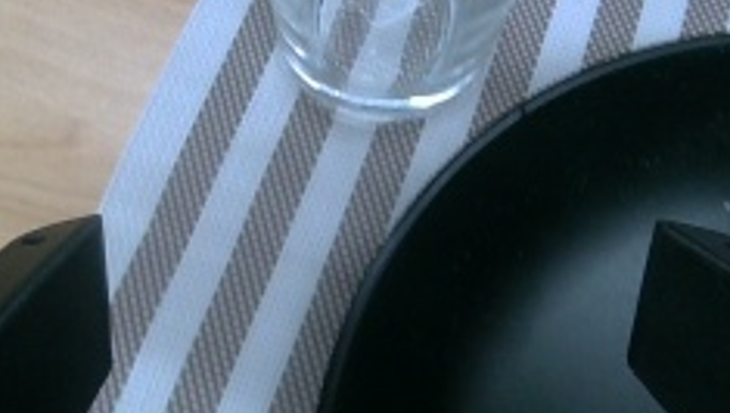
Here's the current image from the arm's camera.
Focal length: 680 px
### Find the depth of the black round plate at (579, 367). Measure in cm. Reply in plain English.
Looking through the camera, the black round plate at (579, 367) is about 15.7 centimetres away.

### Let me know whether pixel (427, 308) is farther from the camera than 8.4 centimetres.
Yes.

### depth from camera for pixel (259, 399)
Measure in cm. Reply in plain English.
Pixel (259, 399) is at a depth of 15.6 centimetres.

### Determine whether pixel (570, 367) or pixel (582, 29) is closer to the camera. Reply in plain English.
Of pixel (570, 367) and pixel (582, 29), the camera is closer to pixel (570, 367).

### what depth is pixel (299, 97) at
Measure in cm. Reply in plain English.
Pixel (299, 97) sits 18.0 centimetres from the camera.

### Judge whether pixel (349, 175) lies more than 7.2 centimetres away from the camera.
Yes.

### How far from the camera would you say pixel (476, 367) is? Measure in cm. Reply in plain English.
The z-distance from the camera to pixel (476, 367) is 15.3 centimetres.

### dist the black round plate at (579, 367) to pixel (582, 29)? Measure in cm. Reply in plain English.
Taking depth into account, the black round plate at (579, 367) and pixel (582, 29) are 9.2 centimetres apart.

